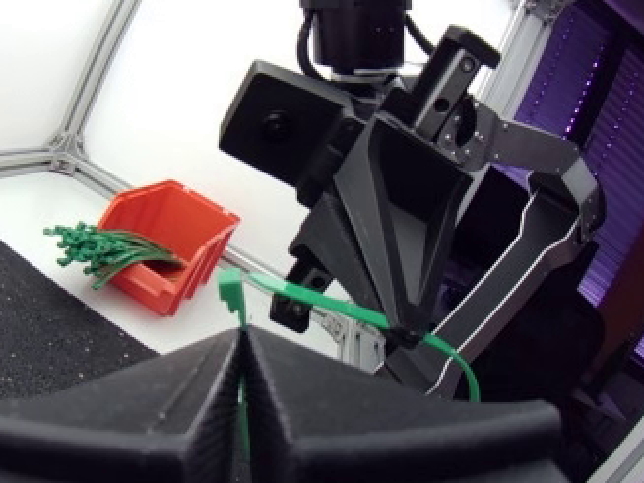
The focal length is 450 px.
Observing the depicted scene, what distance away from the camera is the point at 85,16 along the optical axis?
691mm

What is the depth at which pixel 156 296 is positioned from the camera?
1.795 feet

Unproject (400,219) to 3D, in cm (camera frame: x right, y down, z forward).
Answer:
(2.9, -0.8, 16.2)

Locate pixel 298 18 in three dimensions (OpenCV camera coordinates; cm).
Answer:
(-3.2, -41.0, 75.6)

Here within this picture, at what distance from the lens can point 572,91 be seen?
7.711ft

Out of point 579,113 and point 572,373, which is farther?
point 579,113

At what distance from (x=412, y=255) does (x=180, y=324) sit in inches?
20.23

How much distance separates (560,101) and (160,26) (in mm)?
2442

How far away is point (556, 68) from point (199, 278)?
2588 mm

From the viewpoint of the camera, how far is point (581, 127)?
231.7 cm

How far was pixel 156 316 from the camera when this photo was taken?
57.9cm

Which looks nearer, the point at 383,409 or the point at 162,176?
the point at 383,409

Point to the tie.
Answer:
[325,302]

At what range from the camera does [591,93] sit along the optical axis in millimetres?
2290

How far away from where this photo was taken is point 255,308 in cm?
76.4

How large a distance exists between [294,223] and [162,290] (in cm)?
35.8

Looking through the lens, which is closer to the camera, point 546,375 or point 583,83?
point 546,375

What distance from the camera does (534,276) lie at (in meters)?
0.414
